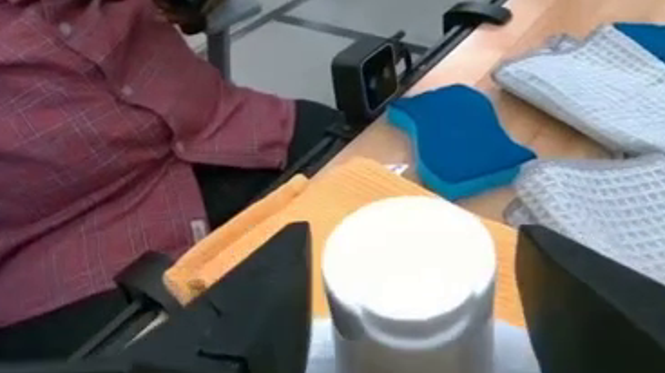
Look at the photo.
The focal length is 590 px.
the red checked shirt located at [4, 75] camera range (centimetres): 59.8
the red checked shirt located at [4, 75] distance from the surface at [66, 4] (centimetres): 9.9
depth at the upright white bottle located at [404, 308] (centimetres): 8.7
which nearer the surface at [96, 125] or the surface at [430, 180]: surface at [430, 180]
